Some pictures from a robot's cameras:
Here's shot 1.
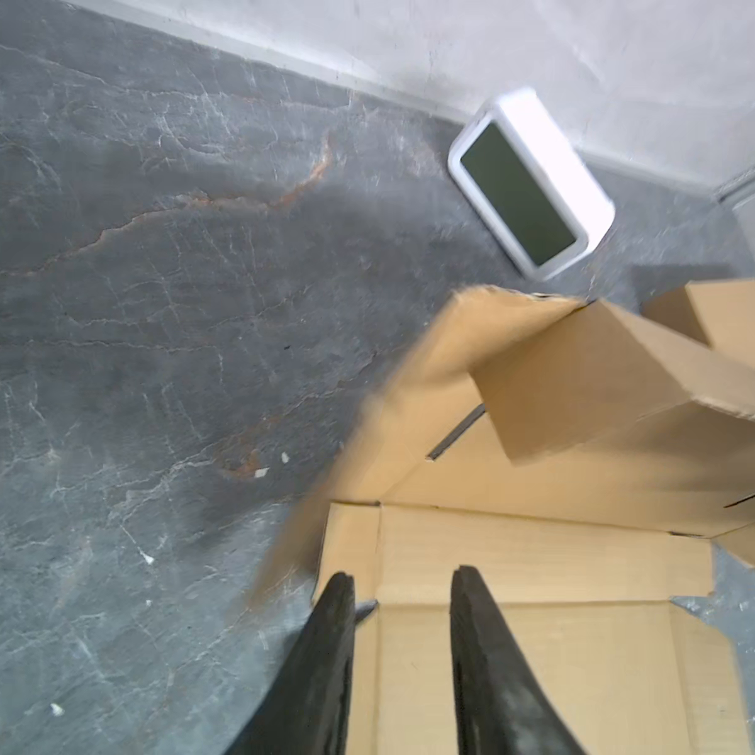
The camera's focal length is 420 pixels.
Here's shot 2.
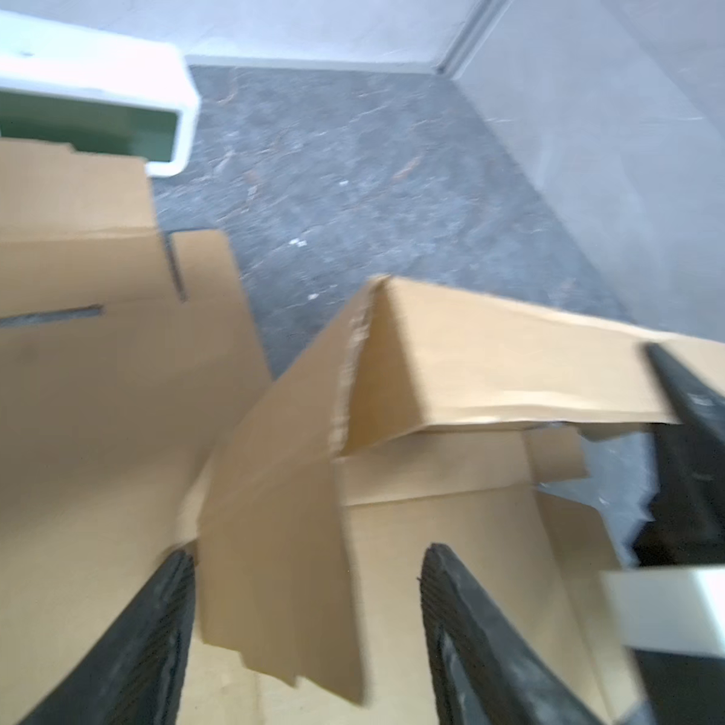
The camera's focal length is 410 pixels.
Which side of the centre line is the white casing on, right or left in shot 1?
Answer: right
